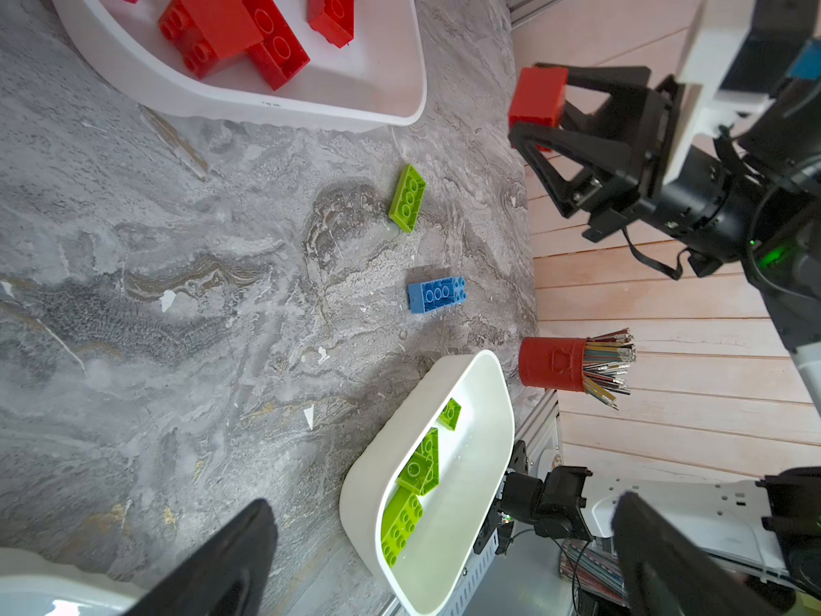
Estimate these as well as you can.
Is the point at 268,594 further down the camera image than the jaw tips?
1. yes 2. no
1. yes
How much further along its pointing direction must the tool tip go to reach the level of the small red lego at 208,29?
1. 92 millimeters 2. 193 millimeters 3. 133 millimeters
2. 193 millimeters
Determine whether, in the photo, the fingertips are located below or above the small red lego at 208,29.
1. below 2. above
1. below
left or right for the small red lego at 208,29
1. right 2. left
2. left
